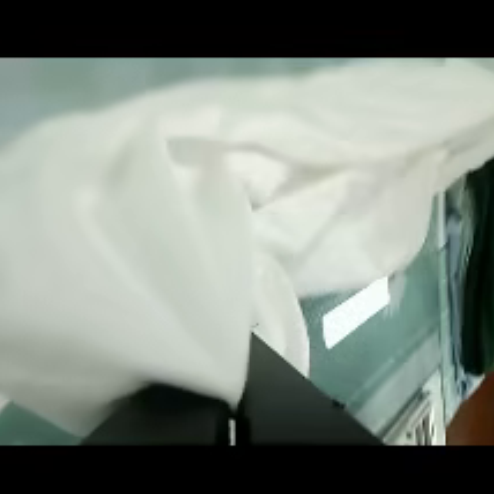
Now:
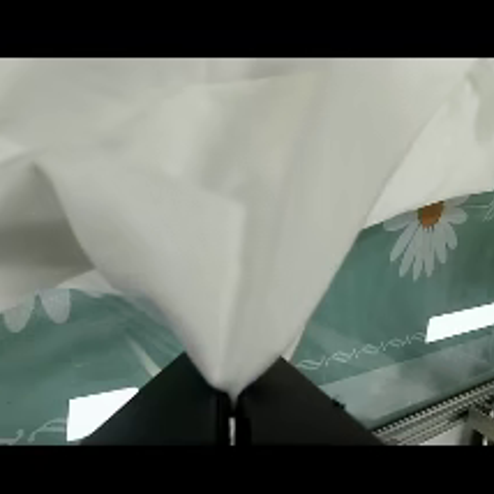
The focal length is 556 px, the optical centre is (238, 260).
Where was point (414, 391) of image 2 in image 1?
out of view
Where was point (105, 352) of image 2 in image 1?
out of view
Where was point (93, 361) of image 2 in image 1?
out of view
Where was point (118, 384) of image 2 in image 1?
out of view
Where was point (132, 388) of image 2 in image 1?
out of view
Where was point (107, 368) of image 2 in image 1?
out of view
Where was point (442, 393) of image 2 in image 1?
out of view
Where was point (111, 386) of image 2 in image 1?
out of view
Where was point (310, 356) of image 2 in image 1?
out of view
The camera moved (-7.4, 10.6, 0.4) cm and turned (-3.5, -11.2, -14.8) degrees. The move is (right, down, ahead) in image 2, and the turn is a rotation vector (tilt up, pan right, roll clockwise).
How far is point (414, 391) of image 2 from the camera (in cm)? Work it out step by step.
Match in image 1: out of view, so can't triangulate
Depth by eye ≈ 48.1 cm
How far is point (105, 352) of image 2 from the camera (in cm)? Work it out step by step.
Match in image 1: out of view, so can't triangulate
Depth by eye ≈ 27.2 cm
